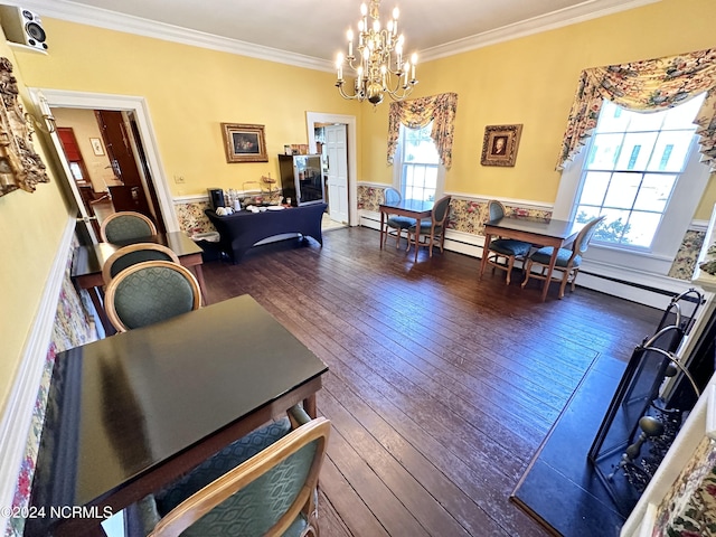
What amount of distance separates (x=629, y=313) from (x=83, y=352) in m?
4.12

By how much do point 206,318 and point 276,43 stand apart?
4038 millimetres

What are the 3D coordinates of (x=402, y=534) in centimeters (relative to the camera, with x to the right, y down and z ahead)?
(19, 114, 124)

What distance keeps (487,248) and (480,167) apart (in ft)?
4.18

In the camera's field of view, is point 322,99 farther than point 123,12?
Yes

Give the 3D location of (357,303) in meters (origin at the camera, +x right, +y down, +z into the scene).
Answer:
(-0.01, 0.37, 3.08)

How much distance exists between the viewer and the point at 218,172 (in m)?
4.12

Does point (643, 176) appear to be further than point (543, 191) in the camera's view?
No

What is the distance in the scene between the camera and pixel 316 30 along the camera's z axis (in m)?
3.41

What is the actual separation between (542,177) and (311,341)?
10.7 feet

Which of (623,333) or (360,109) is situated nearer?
(623,333)

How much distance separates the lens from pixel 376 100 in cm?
239

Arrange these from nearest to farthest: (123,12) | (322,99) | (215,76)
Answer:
(123,12) → (215,76) → (322,99)

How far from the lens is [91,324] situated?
2.22m

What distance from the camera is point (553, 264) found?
300cm

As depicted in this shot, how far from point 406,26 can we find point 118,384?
4.14 meters

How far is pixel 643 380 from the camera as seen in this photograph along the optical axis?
2.05m

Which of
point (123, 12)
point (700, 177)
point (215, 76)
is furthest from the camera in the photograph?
point (215, 76)

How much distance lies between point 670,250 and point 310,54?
498 centimetres

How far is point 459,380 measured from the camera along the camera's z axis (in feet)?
6.72

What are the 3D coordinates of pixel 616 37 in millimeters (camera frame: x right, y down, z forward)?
(2457, -2192, 2748)

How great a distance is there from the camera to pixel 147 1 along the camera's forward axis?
2758mm

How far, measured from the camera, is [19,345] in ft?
3.19
